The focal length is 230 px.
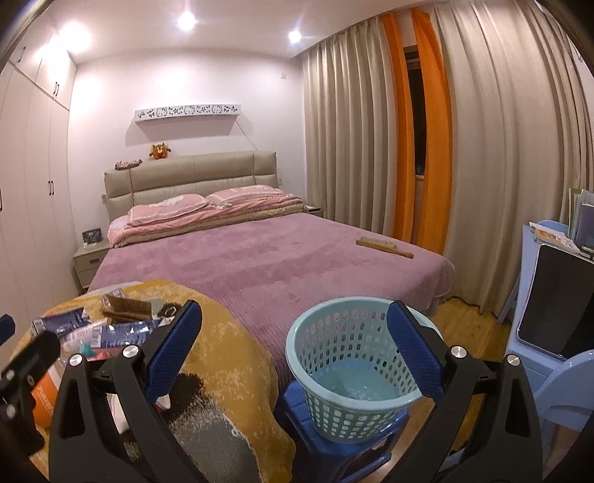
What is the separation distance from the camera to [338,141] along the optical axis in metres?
2.254

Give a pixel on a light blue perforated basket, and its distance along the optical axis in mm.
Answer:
(349,368), 484 mm

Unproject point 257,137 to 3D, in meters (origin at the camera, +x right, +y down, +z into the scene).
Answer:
(-0.474, -1.251, 2.528)

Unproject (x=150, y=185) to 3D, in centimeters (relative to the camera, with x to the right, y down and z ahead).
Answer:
(-141.2, -54.5, 184.9)

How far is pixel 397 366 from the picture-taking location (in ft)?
1.351

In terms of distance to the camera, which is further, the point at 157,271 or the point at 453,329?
the point at 453,329

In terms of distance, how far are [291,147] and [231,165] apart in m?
0.905

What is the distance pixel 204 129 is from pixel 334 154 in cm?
147.3

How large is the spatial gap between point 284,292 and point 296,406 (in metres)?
0.420

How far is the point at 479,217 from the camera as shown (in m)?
1.246

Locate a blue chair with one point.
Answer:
[568, 394]

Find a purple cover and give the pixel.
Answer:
(267,260)

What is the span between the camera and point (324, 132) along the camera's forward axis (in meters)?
2.412

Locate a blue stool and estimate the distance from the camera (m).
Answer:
(297,409), 0.438 m

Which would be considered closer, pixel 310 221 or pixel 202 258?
pixel 202 258

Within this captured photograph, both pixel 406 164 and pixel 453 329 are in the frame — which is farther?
pixel 406 164

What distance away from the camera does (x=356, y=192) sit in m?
2.237

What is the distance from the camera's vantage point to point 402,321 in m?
0.098

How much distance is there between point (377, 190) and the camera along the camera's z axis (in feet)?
6.461

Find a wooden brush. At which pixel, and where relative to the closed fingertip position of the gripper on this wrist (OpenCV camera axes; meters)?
[384, 247], offset (0.469, -0.006, 1.030)

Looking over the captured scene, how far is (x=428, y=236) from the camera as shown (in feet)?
5.371

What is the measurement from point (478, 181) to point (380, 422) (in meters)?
1.636
